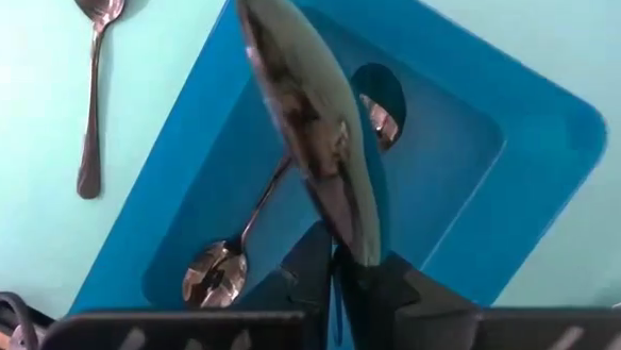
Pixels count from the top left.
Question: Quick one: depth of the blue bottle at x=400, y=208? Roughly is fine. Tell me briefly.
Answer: No blue bottle in view, so I can't say.

Question: Locate a shiny spoon and estimate the distance from the camera (millimeters).
Answer: x=311, y=120, 69 mm

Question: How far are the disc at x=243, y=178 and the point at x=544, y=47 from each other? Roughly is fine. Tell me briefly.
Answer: No disc in view, so I can't say.

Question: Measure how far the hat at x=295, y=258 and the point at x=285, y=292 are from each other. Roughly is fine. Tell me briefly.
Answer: I can't tell, because I don't see any hat.

Question: Measured from the camera, is the point at x=364, y=253 farther than the point at x=449, y=1? (Y/N)
Answer: N

Question: Give the depth of the point at x=329, y=37 relative to the camera. Roughly is fine. Tell me briefly.
Answer: 217 mm.

